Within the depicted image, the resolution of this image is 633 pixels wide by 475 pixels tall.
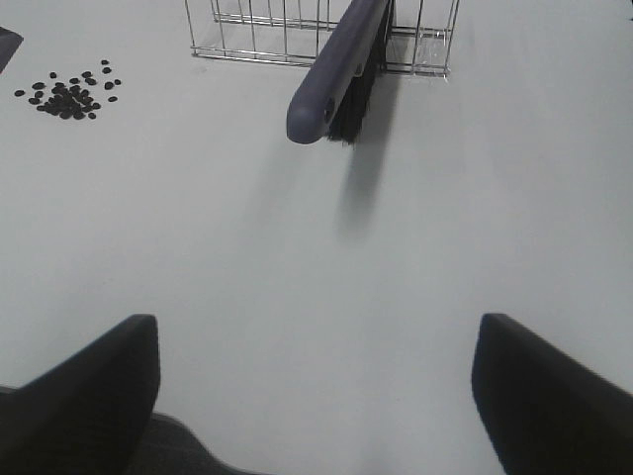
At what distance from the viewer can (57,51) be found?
594 millimetres

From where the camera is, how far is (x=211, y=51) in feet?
1.95

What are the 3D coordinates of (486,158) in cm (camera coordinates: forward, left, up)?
(48.3, -16.5, 6.0)

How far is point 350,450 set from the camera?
321 millimetres

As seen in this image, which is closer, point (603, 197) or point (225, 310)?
point (225, 310)

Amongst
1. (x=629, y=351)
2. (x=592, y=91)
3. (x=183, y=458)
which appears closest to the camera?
(x=183, y=458)

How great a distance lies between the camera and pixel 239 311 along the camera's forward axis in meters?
0.38

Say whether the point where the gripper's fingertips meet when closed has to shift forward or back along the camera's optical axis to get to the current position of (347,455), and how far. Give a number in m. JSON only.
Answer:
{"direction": "forward", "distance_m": 0.199}

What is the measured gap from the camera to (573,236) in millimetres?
426

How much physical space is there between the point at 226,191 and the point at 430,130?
21.8 cm

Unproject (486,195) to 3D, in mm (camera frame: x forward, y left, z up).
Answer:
(454, -155, 23)

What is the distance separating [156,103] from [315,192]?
0.21m

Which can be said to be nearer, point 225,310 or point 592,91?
point 225,310

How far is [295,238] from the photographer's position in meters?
0.42

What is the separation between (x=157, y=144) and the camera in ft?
1.63

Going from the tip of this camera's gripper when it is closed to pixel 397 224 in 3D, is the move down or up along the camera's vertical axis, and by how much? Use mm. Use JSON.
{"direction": "up", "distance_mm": 28}

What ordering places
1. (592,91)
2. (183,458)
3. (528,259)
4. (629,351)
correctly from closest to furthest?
(183,458), (629,351), (528,259), (592,91)

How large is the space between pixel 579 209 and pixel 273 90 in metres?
0.33

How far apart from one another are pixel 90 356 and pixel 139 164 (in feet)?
1.36

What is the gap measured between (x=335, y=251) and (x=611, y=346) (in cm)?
21.6

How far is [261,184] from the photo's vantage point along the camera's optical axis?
46.4cm

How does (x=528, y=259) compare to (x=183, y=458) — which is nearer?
(x=183, y=458)

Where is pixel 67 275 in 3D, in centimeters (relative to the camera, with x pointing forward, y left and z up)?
(40.4, 20.1, -4.5)

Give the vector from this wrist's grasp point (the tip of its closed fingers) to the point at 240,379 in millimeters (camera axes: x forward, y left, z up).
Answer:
(230, 54, -81)

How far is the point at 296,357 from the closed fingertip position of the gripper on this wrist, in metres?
0.25

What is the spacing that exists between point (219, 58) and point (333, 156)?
210 millimetres

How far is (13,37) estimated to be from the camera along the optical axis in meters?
0.61
